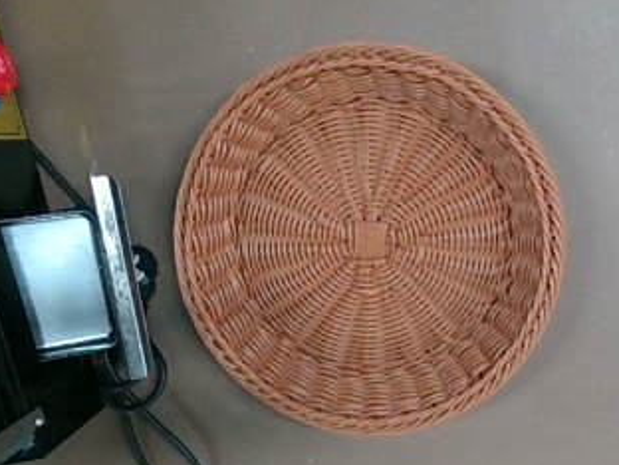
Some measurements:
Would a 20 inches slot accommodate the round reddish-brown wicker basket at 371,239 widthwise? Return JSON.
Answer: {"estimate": true}
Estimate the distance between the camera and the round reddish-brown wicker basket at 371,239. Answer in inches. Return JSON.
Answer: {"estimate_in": 24.0}
